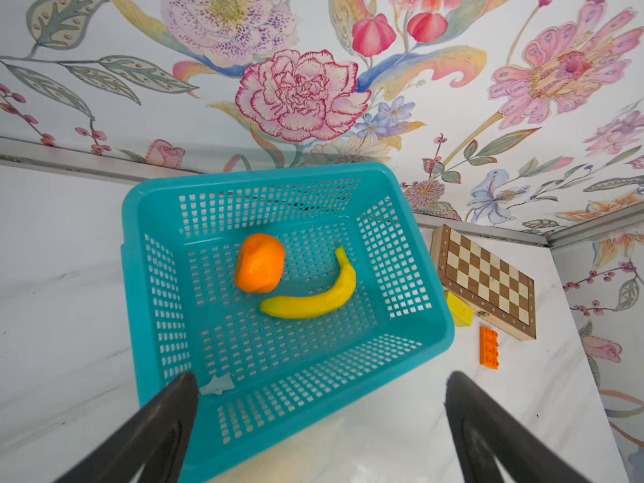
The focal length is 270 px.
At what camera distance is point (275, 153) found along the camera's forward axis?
40.8 cm

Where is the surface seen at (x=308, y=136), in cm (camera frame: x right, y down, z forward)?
(-1.9, -14.0, 38.2)

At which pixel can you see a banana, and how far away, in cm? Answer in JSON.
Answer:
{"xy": [312, 299], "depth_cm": 38.1}

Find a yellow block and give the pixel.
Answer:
(459, 311)

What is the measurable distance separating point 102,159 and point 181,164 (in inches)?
4.03

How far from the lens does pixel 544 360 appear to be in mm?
553

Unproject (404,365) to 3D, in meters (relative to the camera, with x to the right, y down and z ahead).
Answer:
(0.096, 0.135, 0.321)

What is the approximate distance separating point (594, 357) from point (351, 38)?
853 mm

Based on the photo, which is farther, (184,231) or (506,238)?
(506,238)

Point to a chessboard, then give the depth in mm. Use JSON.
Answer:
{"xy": [487, 284], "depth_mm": 520}

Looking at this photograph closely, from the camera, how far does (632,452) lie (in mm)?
582

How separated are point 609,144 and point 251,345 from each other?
24.26 inches

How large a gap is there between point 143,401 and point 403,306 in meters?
0.334

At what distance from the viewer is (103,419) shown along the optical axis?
0.289 m

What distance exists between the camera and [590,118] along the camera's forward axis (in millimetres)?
376

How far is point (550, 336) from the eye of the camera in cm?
58.3

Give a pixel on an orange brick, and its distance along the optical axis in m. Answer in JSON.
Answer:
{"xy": [488, 347], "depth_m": 0.497}

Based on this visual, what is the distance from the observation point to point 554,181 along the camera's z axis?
1.713 ft

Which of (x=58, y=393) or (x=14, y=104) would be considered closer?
(x=58, y=393)

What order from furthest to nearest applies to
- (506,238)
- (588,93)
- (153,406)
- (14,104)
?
(506,238) → (588,93) → (14,104) → (153,406)

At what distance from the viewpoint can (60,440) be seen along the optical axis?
273mm
